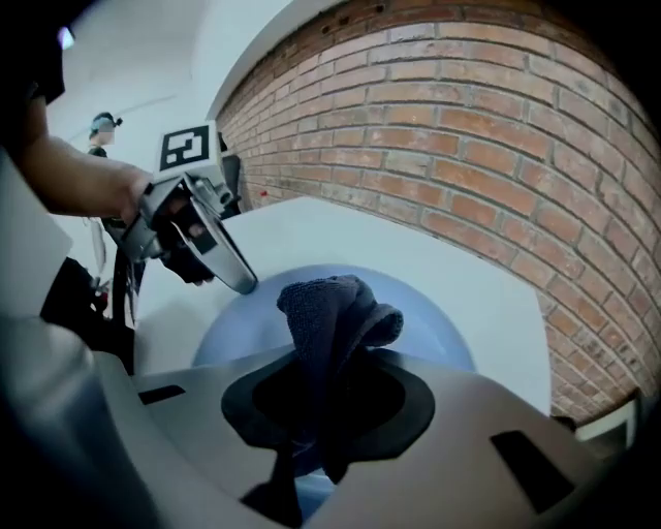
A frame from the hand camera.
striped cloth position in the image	can't see any striped cloth
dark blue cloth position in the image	column 333, row 309
